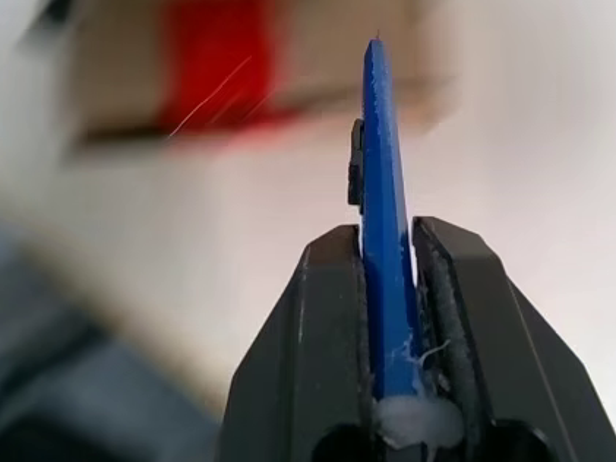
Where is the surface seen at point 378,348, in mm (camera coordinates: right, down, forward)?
(8, 13, 67)

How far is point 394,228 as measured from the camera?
0.08 metres

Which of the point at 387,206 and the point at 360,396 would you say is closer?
the point at 360,396

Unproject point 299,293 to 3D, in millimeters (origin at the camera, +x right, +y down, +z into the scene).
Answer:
(-1, 7, 72)

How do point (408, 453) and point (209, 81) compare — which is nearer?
point (408, 453)

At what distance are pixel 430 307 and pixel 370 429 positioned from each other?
0.02 meters

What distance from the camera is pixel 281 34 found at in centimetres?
20.0

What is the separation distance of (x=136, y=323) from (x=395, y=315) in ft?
0.76

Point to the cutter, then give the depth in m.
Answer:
[384, 186], 0.092 m

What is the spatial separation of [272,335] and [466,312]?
0.02 m

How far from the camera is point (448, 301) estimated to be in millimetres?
69

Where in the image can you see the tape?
(218, 53)

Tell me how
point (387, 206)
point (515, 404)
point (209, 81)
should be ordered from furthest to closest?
point (209, 81)
point (387, 206)
point (515, 404)

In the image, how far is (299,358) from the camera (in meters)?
0.06

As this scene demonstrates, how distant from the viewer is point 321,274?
0.242ft

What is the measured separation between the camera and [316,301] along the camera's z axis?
7.0 cm

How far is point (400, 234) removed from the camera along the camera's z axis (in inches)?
3.30

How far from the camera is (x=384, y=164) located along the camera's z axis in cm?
9.7

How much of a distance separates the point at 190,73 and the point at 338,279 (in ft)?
0.50
